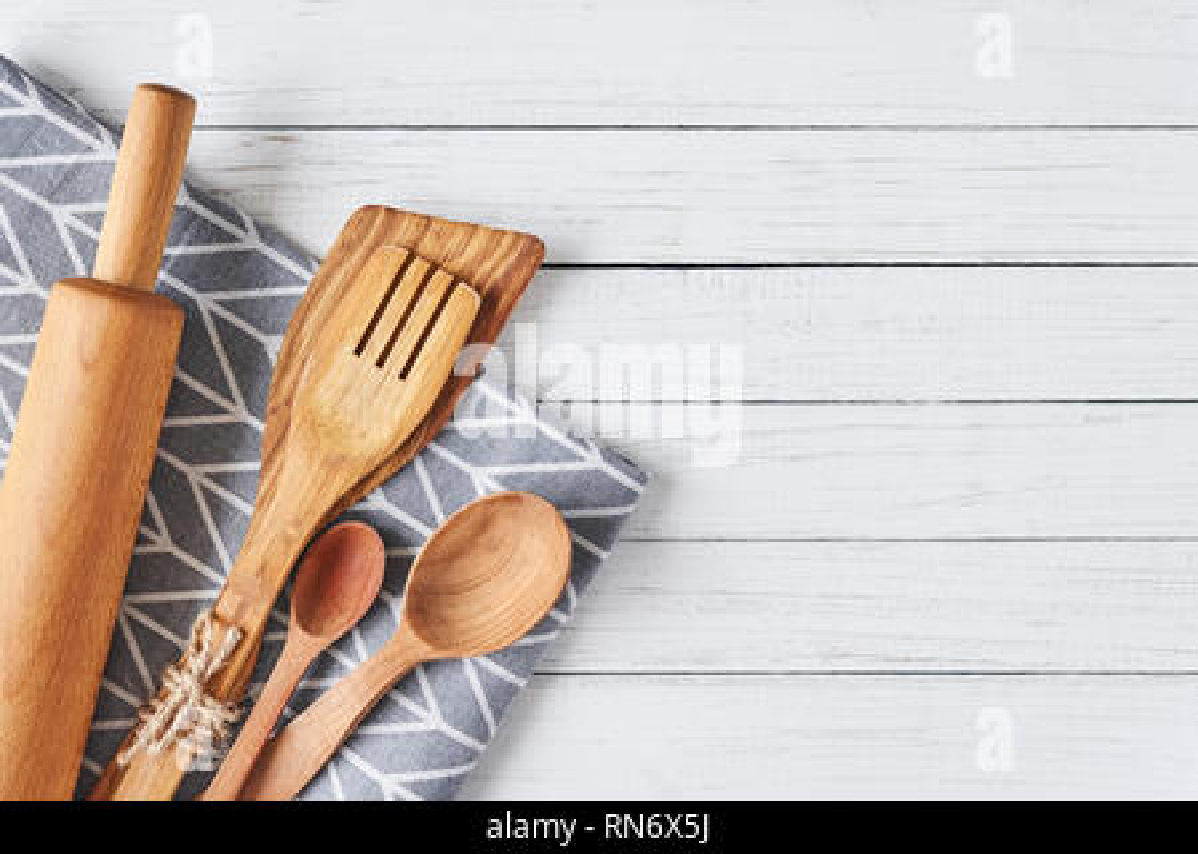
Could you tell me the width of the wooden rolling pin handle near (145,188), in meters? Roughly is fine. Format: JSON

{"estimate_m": 0.03}

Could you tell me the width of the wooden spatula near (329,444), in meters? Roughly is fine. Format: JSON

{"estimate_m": 0.05}

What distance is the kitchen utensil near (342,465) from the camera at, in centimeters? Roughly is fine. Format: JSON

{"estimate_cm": 74}

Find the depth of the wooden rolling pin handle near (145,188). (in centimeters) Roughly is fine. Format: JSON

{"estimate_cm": 72}

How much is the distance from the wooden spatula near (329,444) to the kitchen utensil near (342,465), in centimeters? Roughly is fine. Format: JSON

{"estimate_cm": 1}

